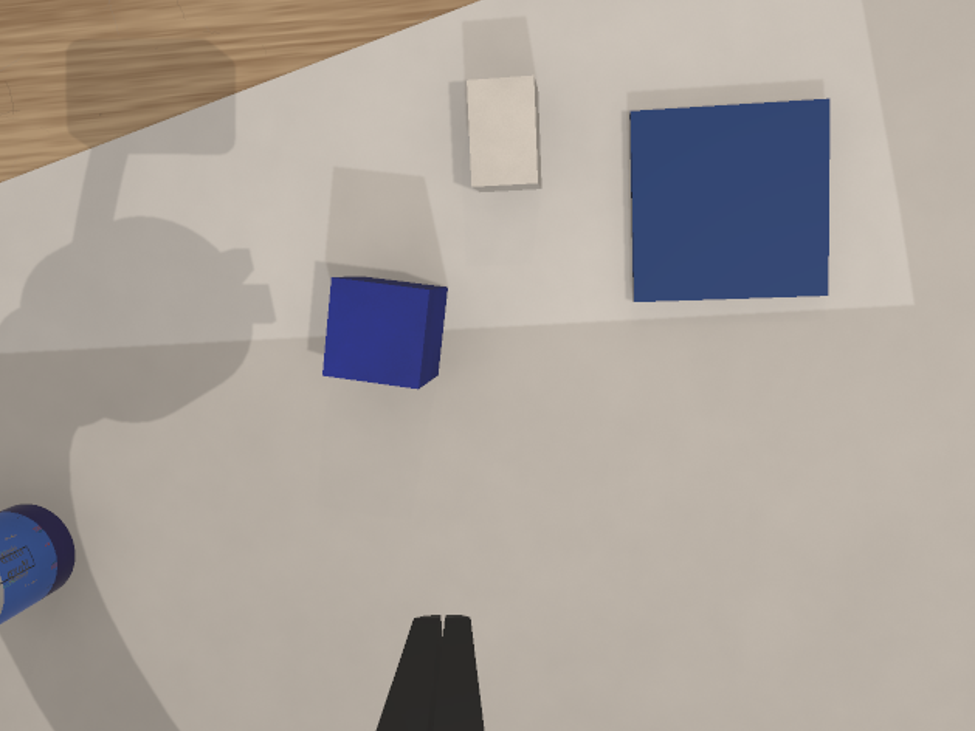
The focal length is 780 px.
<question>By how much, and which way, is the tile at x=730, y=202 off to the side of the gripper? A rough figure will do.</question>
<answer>Right 4 in</answer>
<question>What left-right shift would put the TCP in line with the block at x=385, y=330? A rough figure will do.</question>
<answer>Left 2 in</answer>
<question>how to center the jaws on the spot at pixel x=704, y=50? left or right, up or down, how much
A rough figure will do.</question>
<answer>Right 4 in, up 1 in</answer>
